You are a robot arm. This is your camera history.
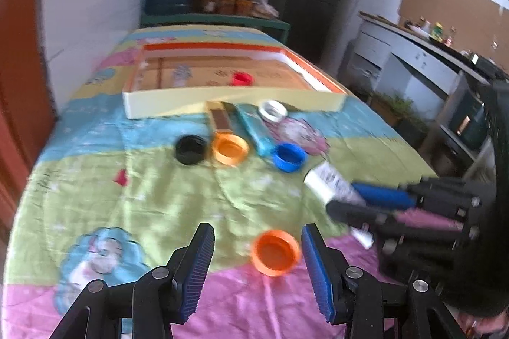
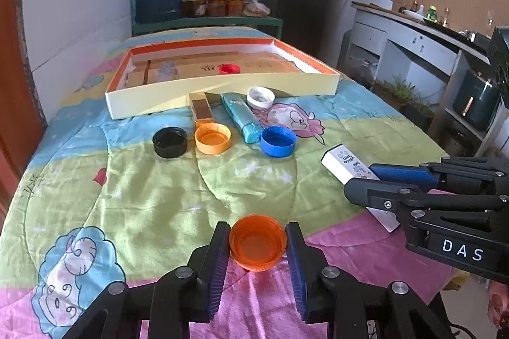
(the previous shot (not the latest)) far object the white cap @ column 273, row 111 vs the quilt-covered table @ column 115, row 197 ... The white cap
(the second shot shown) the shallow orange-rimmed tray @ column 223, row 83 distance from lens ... 241 mm
